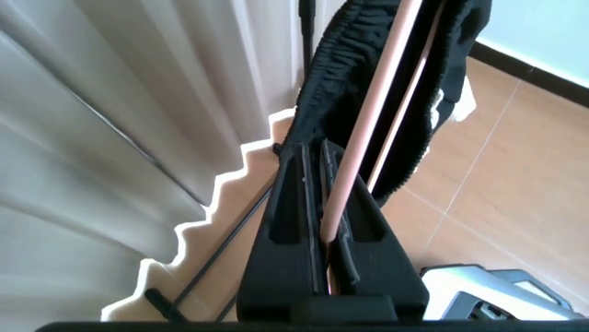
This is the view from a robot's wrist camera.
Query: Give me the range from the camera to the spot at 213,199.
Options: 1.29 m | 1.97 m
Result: 1.29 m
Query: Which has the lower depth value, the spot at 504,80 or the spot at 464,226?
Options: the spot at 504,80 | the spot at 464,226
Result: the spot at 464,226
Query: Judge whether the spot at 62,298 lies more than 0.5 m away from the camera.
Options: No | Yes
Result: Yes
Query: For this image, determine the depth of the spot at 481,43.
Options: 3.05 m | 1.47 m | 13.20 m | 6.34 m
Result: 1.47 m
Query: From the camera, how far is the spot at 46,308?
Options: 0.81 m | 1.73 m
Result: 0.81 m
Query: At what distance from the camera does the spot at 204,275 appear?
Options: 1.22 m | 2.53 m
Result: 1.22 m
